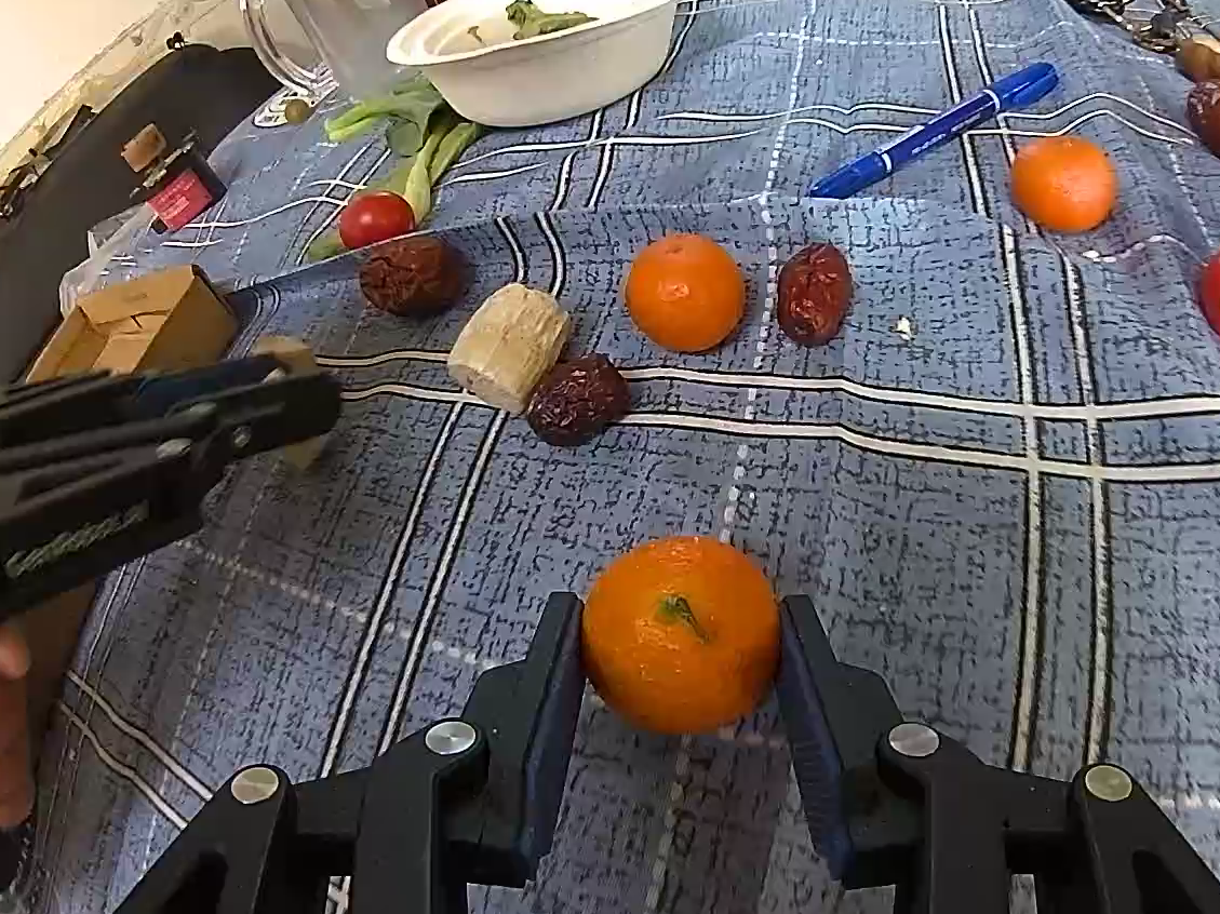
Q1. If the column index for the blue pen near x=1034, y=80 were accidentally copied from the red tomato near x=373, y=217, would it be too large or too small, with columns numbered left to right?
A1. too small

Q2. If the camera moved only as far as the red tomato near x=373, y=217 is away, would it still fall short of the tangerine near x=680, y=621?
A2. no

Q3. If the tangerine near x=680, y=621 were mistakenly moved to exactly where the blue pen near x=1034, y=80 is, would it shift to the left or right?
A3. right

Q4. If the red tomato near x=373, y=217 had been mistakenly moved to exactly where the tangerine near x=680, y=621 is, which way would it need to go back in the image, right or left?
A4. left

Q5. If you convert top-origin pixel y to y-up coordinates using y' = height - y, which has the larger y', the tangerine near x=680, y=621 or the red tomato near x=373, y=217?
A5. the red tomato

